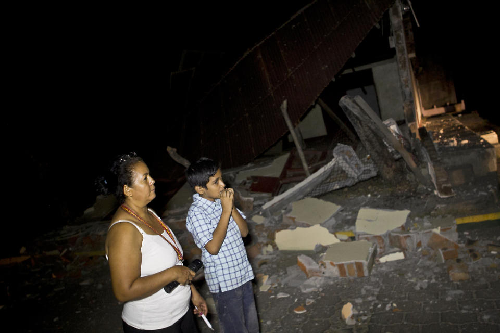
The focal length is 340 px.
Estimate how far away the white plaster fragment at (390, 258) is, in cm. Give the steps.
Opposite edges: (378, 260), (404, 254)
Real size ≈ 31.6 cm
Apparent size = √((404 - 378)² + (260 - 254)²) = 27 px
Depth = focal length · real size / apparent size = 340 · 31.6 / 27 = 397.9 cm
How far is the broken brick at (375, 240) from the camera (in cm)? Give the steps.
Opposite edges: (357, 238), (386, 238)
Real size ≈ 35.6 cm
Apparent size = 386 - 357 = 29 px
Depth = focal length · real size / apparent size = 340 · 35.6 / 29 = 417.4 cm
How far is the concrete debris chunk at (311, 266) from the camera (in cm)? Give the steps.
Opposite edges: (301, 254), (320, 276)
Real size ≈ 35.3 cm
Apparent size = √((320 - 301)² + (276 - 254)²) = 29 px
Depth = focal length · real size / apparent size = 340 · 35.3 / 29 = 413.9 cm
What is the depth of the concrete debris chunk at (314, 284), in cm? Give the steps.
Opposite edges: (299, 286), (326, 281)
Real size ≈ 31.7 cm
Apparent size = √((326 - 299)² + (286 - 281)²) = 27 px
Depth = focal length · real size / apparent size = 340 · 31.7 / 27 = 399.2 cm
